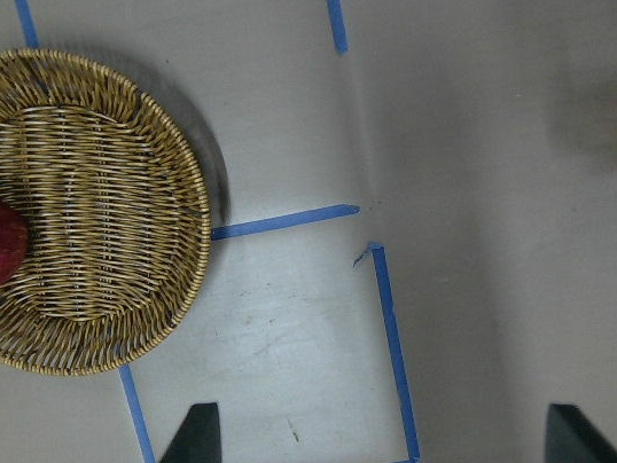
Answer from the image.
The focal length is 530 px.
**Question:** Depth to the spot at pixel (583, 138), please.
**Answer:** 408 mm

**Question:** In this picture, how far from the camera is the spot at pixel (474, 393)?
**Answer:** 450 mm

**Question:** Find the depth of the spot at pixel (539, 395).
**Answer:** 445 mm

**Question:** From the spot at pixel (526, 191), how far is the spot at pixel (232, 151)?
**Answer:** 238 mm

